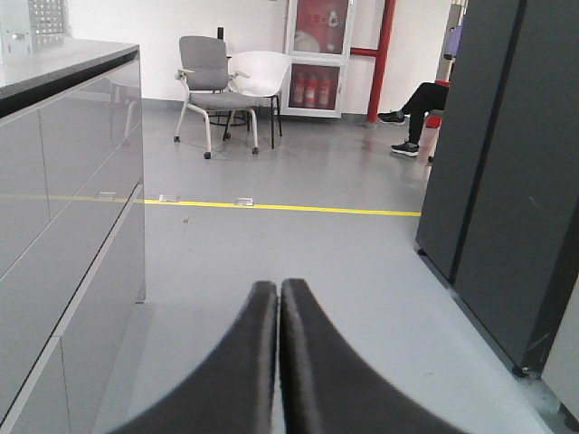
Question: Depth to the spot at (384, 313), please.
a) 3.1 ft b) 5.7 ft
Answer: b)

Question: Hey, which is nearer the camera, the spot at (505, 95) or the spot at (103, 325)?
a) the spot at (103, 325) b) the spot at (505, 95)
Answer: a)

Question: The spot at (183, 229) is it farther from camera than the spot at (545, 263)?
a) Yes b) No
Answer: a)

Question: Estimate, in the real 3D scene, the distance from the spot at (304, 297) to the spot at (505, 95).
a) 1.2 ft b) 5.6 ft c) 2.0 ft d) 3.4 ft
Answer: b)

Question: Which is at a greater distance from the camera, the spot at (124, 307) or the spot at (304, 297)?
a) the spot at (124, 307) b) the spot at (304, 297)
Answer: a)

